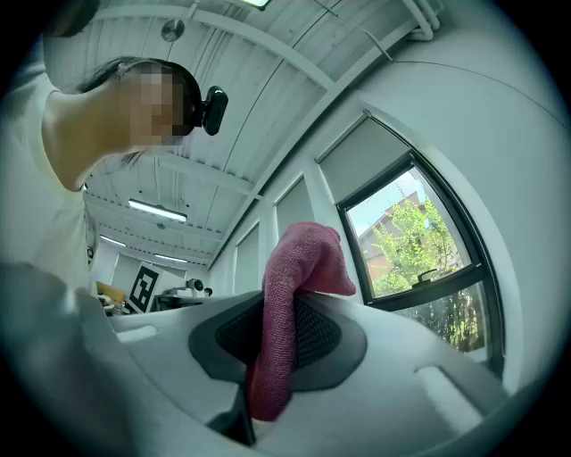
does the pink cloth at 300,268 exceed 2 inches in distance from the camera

Yes.

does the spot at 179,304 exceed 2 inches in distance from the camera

Yes.

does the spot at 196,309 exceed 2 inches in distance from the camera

Yes.

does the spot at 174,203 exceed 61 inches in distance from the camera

Yes.

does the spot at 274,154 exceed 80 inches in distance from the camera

No.

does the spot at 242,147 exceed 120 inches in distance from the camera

No.

